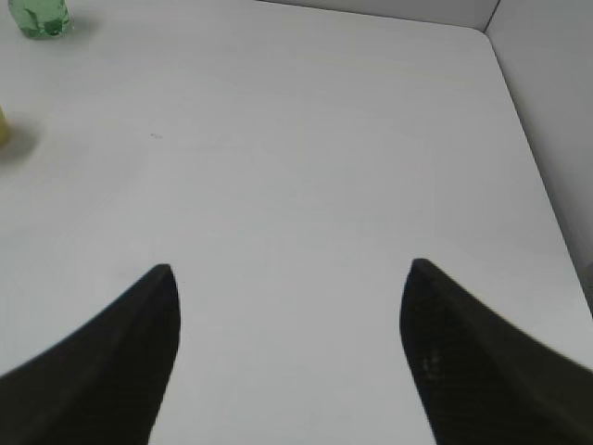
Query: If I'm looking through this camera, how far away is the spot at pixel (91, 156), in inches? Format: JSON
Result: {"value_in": 17}
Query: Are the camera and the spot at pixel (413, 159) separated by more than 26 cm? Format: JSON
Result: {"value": true}
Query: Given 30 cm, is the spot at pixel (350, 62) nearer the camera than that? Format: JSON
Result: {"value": false}
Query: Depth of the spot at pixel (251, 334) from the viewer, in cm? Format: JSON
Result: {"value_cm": 34}
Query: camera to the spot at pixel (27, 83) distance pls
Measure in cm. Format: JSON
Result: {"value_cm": 48}
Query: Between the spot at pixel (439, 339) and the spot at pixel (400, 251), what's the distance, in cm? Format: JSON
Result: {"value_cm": 30}
